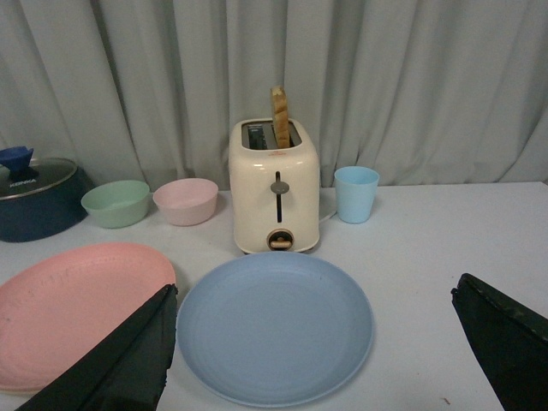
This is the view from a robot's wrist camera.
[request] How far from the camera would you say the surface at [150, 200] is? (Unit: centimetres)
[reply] ~69.2 cm.
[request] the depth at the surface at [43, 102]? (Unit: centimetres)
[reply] ~60.1 cm.
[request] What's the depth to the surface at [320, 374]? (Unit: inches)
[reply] ~13.8 in.
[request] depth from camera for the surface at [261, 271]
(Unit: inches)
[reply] ~19.0 in.
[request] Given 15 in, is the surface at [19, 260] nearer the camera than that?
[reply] No.
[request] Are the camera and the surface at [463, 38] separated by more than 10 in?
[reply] Yes.
